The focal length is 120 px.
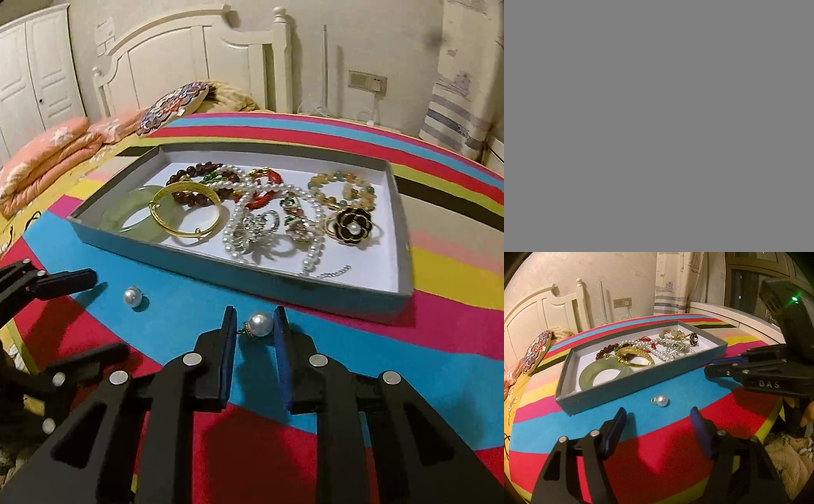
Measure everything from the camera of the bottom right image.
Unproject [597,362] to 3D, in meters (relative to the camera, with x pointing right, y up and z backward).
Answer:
(-0.100, 0.028, -0.177)

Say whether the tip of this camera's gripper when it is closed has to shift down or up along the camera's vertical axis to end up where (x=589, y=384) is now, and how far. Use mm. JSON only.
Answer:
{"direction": "up", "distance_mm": 27}

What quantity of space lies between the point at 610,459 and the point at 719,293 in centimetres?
113.4

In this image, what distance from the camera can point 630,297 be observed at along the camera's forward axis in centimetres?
93.5

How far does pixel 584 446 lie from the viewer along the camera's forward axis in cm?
5.5

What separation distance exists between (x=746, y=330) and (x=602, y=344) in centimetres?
55.1

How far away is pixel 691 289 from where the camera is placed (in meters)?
0.598

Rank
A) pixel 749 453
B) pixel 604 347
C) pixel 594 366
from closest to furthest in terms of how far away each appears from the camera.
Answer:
pixel 749 453 < pixel 594 366 < pixel 604 347

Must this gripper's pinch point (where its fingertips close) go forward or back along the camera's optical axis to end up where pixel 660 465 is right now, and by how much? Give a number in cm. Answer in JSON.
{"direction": "back", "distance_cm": 4.5}

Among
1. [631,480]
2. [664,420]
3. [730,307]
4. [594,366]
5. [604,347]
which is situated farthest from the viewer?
[730,307]

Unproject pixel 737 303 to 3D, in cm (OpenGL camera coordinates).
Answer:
(67.6, 65.9, -70.7)

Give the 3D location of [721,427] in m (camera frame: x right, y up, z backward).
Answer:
(0.069, -0.052, -0.109)

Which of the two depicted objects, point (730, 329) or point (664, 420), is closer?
point (664, 420)

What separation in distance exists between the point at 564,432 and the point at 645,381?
0.418ft

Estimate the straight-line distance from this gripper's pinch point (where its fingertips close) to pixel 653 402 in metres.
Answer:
0.012

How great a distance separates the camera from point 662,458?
0.299ft

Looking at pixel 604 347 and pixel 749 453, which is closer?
pixel 749 453

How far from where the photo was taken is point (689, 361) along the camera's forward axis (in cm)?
16.6

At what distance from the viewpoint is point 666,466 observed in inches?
3.36

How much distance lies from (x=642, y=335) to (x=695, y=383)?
18.8cm

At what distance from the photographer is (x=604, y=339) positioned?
245mm

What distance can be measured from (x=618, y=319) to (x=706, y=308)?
0.834 metres

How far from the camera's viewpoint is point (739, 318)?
1.290ft

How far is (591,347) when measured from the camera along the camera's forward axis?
237 mm

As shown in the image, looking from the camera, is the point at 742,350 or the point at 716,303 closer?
the point at 742,350

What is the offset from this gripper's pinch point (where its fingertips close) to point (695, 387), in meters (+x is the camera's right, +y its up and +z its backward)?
(0.049, 0.024, -0.026)

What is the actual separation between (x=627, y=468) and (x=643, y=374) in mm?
104
